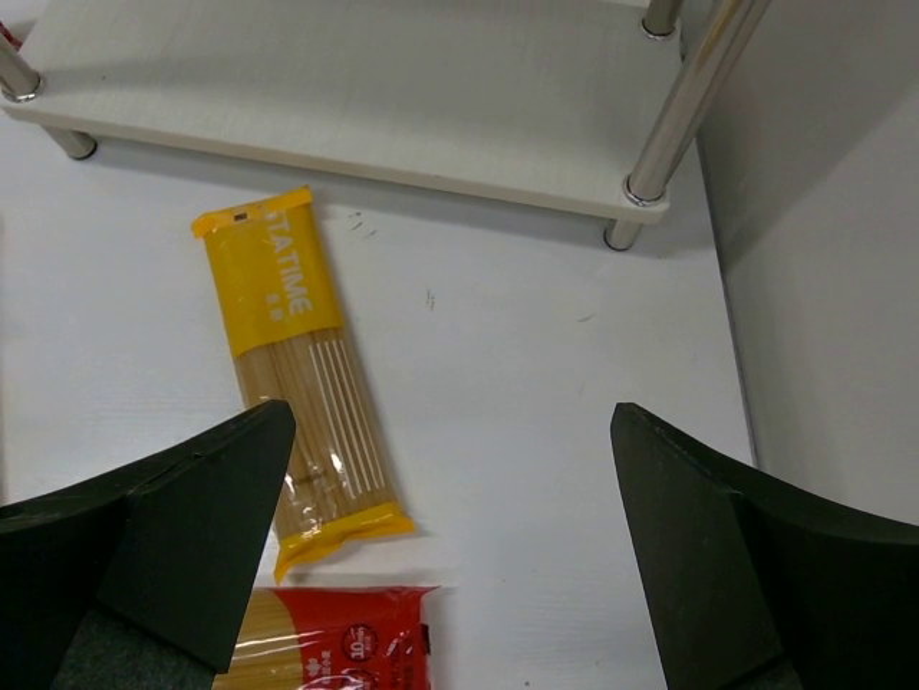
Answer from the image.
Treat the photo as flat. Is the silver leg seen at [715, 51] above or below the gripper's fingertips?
The silver leg seen at [715, 51] appears above the gripper's fingertips in the photo.
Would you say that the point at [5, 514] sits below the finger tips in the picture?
Yes.
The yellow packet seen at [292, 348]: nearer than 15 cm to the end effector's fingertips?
No.
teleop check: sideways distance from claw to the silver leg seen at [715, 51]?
It comes to 12.6 cm right.
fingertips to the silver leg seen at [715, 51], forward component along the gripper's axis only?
Approx. 21.0 cm.
